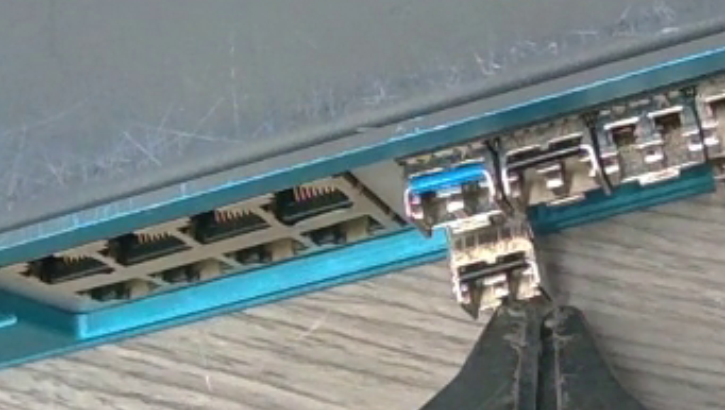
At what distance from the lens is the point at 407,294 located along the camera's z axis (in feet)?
0.53

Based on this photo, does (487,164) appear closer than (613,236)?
Yes

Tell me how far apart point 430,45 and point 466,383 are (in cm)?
4.7

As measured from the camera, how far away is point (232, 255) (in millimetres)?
161

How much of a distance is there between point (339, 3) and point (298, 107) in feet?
0.05

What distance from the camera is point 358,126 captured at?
127mm

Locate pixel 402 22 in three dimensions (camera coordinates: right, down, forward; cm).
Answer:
(0.6, -2.5, 13.0)

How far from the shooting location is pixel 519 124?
124mm

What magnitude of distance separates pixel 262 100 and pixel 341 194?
0.066 feet

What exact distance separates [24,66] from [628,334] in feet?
0.34

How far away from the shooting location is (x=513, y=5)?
0.405 ft

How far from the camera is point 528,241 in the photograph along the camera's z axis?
0.445 feet

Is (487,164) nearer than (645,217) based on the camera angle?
Yes

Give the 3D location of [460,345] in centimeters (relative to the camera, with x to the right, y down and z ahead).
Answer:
(1.7, 2.4, 15.5)

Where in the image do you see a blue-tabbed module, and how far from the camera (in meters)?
[451,190], 0.130 meters

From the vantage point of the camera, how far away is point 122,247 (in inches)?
6.16

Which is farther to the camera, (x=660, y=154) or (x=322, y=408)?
(x=322, y=408)

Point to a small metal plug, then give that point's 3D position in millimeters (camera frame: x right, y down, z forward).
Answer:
[494,275], at (20, 11, 139)

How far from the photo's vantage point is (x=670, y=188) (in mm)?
144
